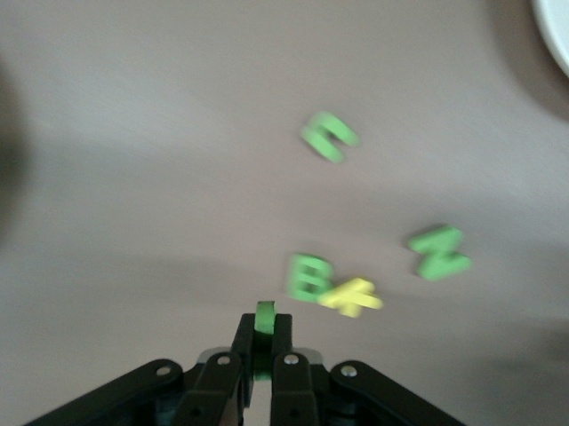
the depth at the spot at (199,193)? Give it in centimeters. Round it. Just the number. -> 23
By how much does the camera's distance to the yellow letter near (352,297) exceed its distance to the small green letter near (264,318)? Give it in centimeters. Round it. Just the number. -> 8
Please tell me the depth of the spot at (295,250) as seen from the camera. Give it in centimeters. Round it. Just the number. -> 24
